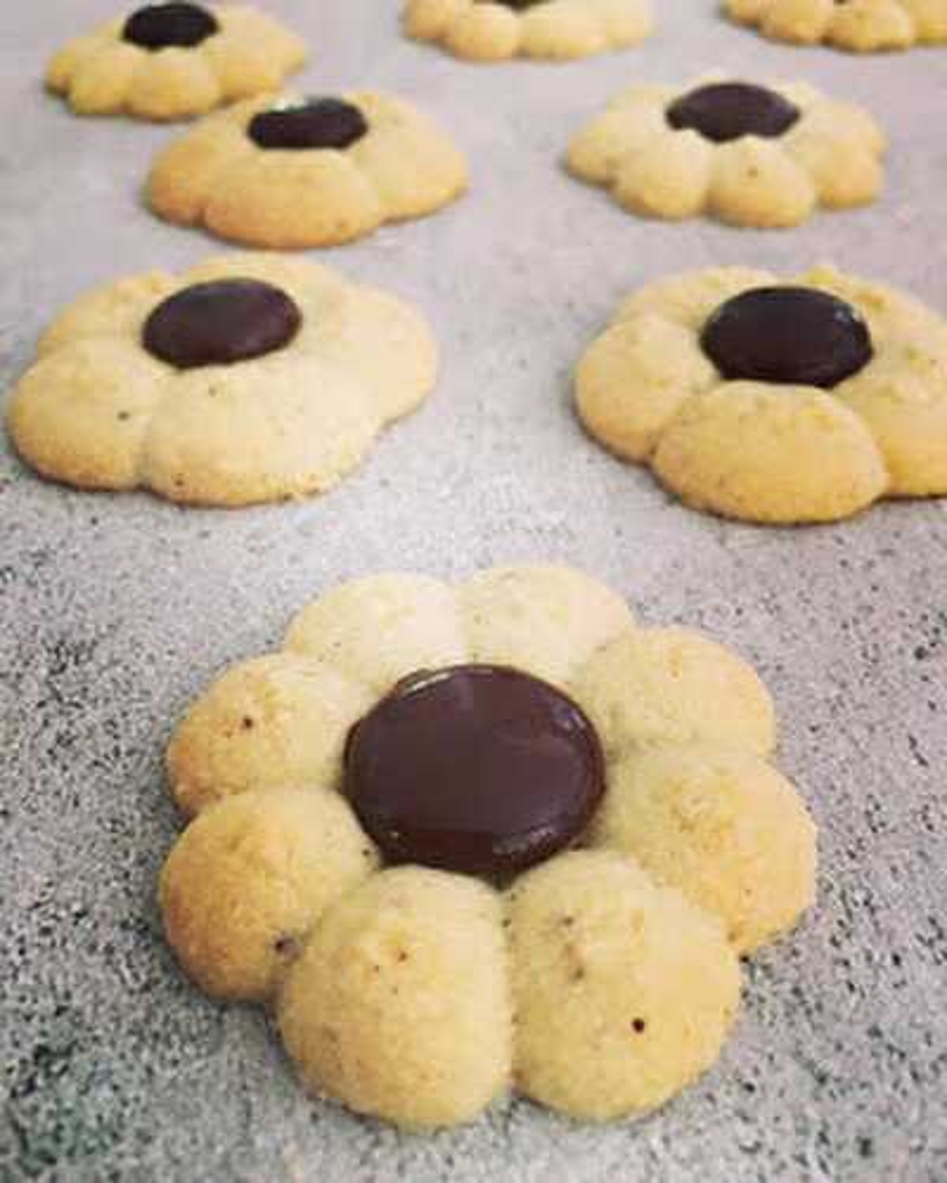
Question: Checking: how far is the dark chocolate disc @ (474, 770) from my camera right now?
Answer: Approx. 0.187 m.

Question: How far away from the viewer does the flower-shaped cookie @ (474, 845) sit?
Answer: Approx. 0.184 m.

Question: More than 0.4 m between the camera and the cookie petal @ (614, 987)? Yes or no?
Answer: No.

Question: What's the distance to point (758, 618) from the camera position?
Answer: Approx. 0.225 m.

Question: If I'm looking through this camera, how far away is point (626, 786)?
Answer: Approx. 0.192 m.

Question: Next, the distance between the flower-shaped cookie @ (474, 845) and the dark chocolate disc @ (474, 770).
Answer: Approx. 0.007 m.

